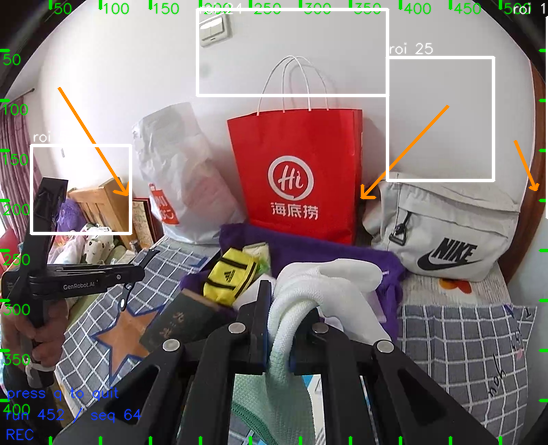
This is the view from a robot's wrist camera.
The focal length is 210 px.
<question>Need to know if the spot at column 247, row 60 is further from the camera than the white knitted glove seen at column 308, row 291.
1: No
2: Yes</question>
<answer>2</answer>
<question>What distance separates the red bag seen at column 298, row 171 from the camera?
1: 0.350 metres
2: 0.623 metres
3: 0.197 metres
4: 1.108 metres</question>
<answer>1</answer>
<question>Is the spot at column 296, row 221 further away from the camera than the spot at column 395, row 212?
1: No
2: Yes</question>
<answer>2</answer>
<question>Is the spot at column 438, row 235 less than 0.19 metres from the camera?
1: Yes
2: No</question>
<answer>2</answer>
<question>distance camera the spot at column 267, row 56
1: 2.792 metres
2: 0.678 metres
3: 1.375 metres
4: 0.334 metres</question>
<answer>4</answer>
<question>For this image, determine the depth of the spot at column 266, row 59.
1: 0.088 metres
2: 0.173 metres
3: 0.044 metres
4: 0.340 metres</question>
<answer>4</answer>
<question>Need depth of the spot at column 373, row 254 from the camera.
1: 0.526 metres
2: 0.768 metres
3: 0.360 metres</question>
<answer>3</answer>
